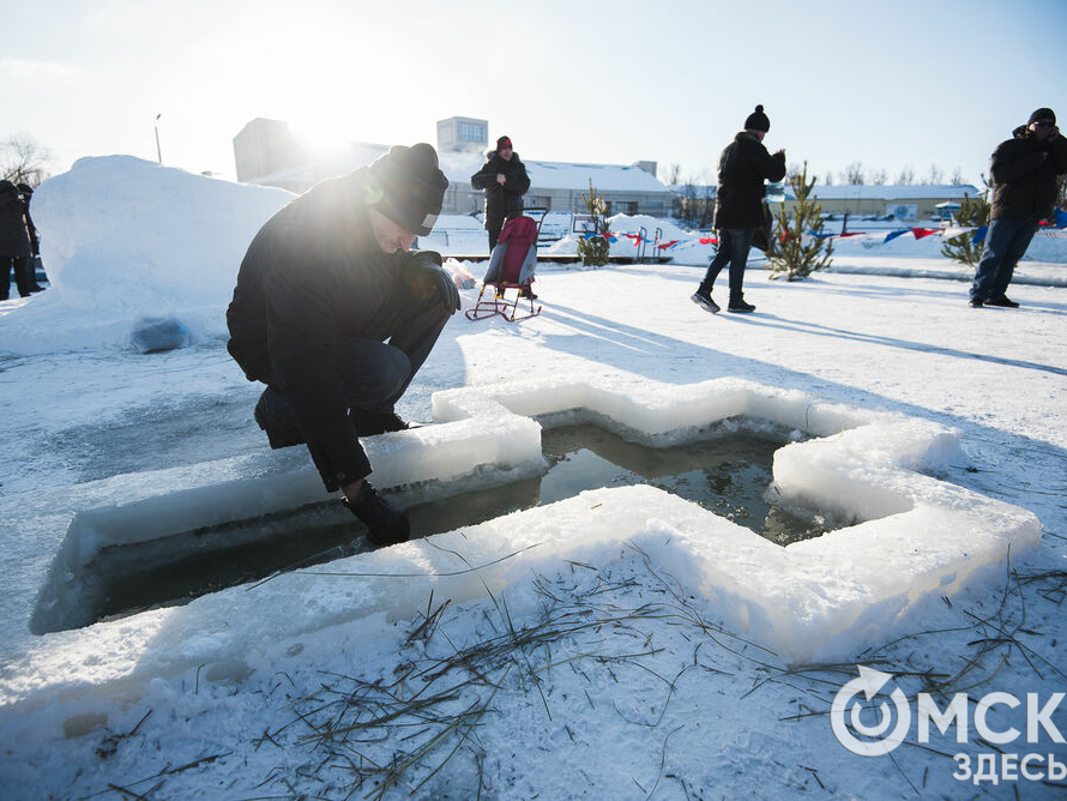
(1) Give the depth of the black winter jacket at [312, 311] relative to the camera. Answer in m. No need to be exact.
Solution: 2.0 m from the camera.
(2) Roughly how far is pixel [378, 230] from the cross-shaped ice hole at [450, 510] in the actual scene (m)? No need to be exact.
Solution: Somewhere around 1.1 m.
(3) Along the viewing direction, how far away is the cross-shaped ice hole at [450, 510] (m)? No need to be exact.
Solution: Around 2.6 m.
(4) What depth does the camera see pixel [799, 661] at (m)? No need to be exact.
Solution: Looks like 1.7 m.
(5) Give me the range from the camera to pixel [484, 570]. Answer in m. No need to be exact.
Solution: Somewhere near 1.9 m.
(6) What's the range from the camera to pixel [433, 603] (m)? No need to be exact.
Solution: That's 1.9 m.
